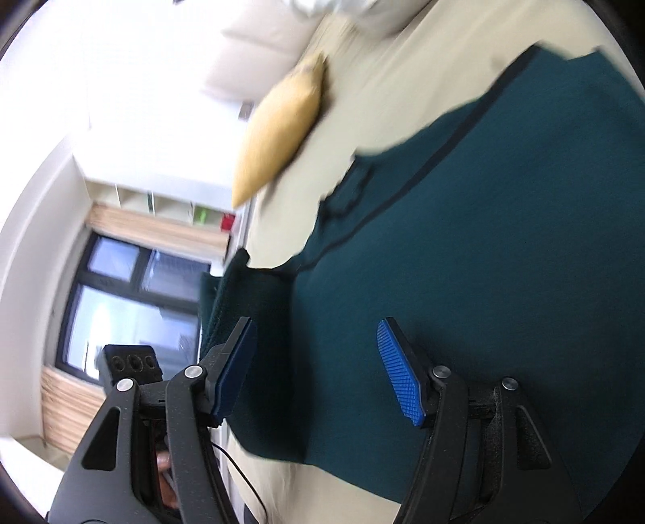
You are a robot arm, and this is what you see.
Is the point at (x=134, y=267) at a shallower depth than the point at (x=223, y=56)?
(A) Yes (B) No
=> (B)
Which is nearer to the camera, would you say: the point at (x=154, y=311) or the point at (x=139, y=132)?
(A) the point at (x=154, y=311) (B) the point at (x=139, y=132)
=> (B)
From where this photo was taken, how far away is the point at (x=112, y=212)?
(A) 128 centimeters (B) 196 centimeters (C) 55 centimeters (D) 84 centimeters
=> (B)
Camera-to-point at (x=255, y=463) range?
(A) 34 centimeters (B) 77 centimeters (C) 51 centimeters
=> (A)
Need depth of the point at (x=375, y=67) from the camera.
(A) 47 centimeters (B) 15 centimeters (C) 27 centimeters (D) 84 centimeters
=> (C)
